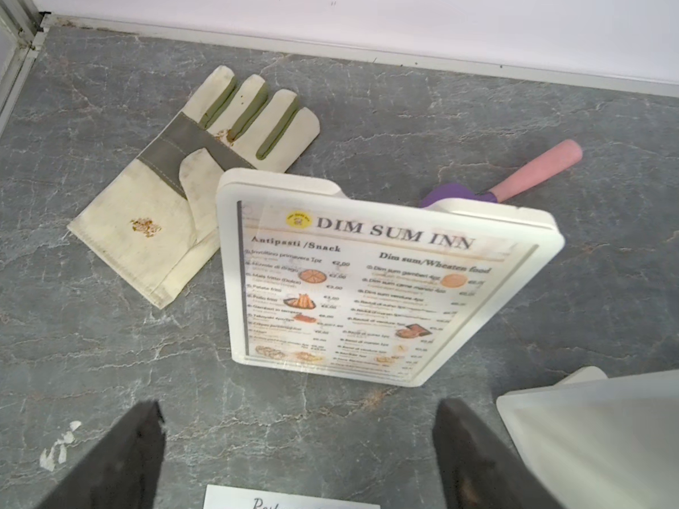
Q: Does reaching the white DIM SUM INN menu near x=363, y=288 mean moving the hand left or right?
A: Right, no doubt.
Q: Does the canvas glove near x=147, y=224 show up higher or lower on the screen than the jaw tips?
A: In the image, the canvas glove near x=147, y=224 appears higher than the jaw tips.
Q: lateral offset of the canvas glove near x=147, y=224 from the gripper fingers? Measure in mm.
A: Roughly 145mm to the left.
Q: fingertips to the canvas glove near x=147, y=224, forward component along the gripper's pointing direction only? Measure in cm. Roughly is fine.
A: About 28cm.
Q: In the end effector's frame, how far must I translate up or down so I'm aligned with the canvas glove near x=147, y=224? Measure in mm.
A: The up/down offset of the canvas glove near x=147, y=224 from the tool axis, in the gripper's frame, is 102mm down.
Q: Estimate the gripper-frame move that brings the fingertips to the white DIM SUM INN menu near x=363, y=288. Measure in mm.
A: Go 44mm to the right, 59mm down and 125mm forward.
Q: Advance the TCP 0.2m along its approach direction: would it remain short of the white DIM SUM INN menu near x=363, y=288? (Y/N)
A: N
